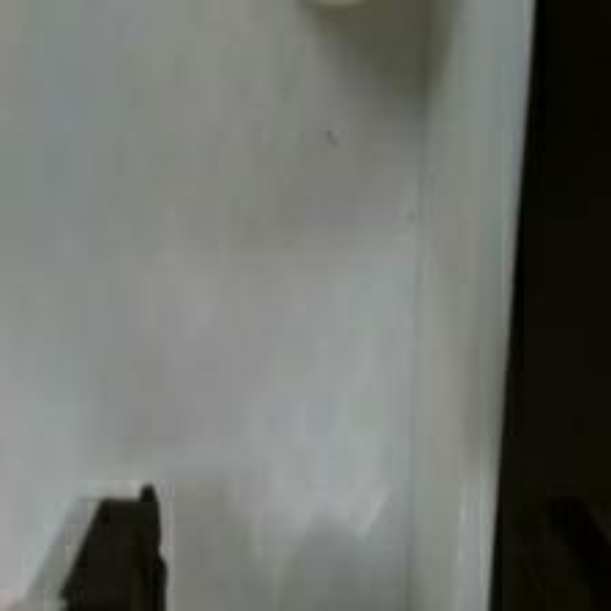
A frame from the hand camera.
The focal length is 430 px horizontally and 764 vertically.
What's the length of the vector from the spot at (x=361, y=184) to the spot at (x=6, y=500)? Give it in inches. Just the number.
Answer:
4
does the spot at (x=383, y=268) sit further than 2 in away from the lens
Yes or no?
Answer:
yes
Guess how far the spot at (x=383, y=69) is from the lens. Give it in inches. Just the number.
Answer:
4
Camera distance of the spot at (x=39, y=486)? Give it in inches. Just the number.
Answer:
4
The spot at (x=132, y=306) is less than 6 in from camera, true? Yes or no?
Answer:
yes
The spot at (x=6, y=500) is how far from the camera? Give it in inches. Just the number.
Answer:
4
